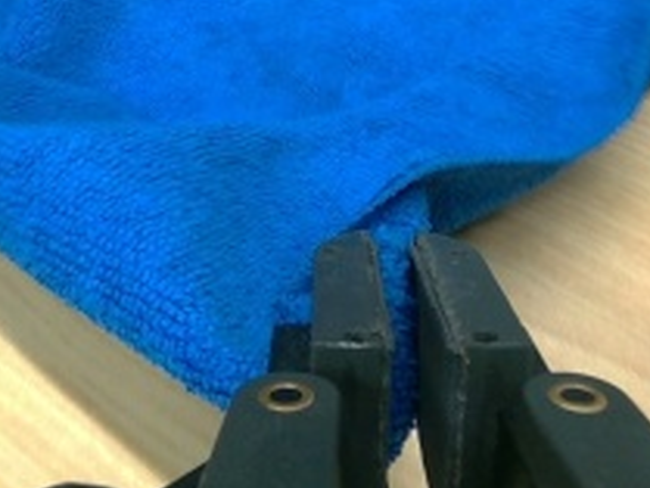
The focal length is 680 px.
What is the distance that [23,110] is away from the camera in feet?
0.60

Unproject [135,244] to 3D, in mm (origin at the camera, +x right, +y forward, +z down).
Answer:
(-36, 129, 0)

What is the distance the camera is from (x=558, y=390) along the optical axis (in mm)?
71

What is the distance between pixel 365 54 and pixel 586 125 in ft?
0.23

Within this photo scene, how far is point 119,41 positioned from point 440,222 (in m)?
0.12

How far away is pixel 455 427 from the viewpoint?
0.256 ft

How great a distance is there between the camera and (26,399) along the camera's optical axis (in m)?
0.17

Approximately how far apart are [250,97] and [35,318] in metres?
0.09

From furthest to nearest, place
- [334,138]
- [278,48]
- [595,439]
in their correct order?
1. [278,48]
2. [334,138]
3. [595,439]

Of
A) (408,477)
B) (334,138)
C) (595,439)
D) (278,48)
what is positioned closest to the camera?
(595,439)

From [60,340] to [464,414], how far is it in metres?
0.13

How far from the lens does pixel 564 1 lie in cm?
20.5

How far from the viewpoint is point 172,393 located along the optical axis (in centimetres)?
16.2

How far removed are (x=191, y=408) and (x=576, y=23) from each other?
15.2 centimetres

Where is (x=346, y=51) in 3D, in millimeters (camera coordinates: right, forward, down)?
(7, 207, -59)

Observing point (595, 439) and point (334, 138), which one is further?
point (334, 138)

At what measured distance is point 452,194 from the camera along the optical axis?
15.9 centimetres

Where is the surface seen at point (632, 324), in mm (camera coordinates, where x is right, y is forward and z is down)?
(72, 157, 19)

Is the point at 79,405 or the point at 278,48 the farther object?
the point at 278,48

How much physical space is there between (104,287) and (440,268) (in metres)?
0.07

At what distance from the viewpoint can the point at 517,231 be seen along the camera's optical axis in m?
0.17

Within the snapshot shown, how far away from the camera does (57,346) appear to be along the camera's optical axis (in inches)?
6.74
